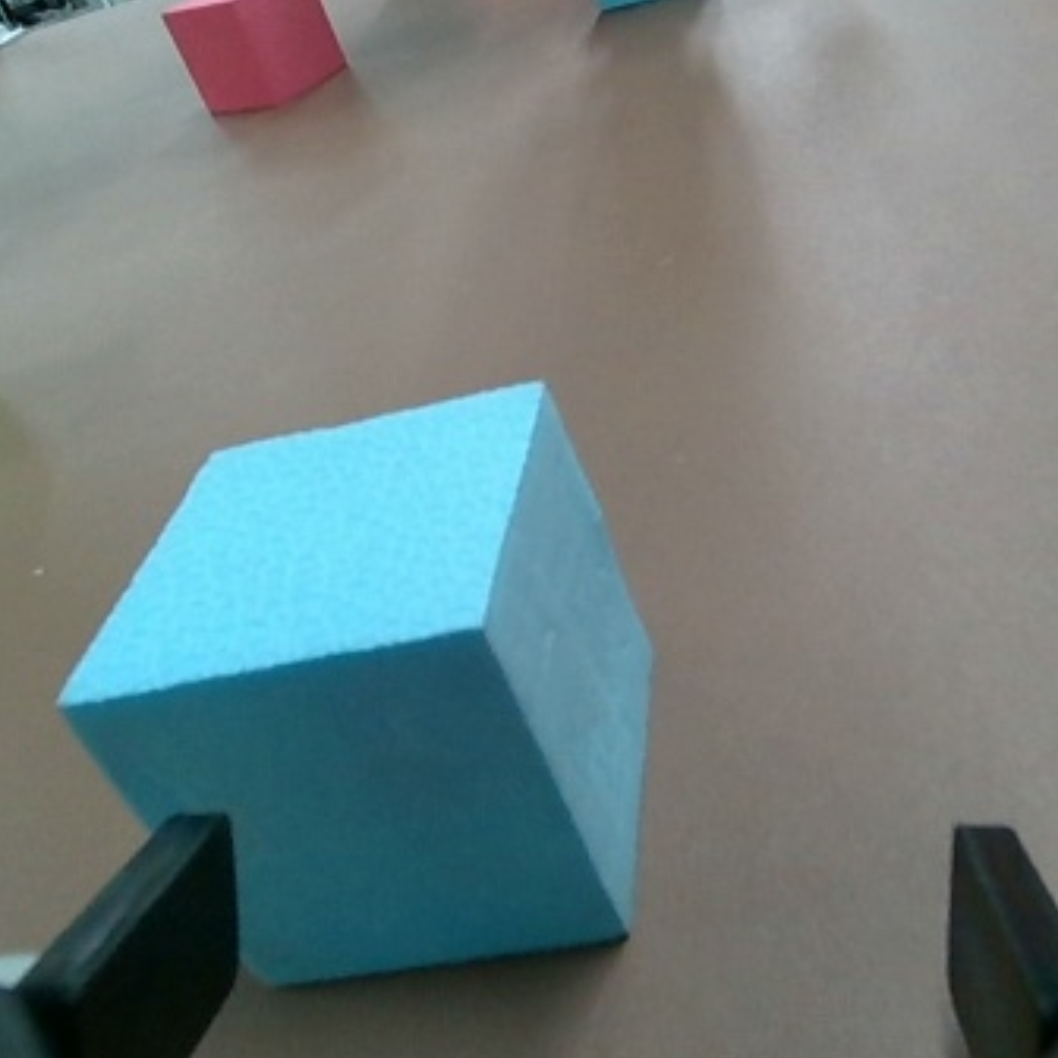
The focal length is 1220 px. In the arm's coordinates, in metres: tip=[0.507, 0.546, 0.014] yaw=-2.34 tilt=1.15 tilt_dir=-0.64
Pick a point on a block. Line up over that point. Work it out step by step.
Block: at (382, 700)
Where the gripper would land: (658, 956)
Error right in the picture: about -0.020 m
Error up in the picture: about 0.003 m
Picture right, in the arm's axes = (cos(yaw), sin(yaw)) = (cos(-2.34), sin(-2.34)) = (-0.696, -0.718)
Picture up, in the arm's axes = (-sin(yaw), cos(yaw)) = (0.718, -0.696)
Move = error right * picture right + error up * picture up = -0.020 * (-0.696, -0.718) + 0.003 * (0.718, -0.696) = (0.016, 0.012) m
Target = tip + move = (0.507, 0.546) + (0.016, 0.012) = (0.523, 0.558) m
Distance to move = sqrt(0.016^2 + 0.012^2) = 0.02000 m
Lined up already (within 0.02 m)? 0.02000 >= 0.02, so no
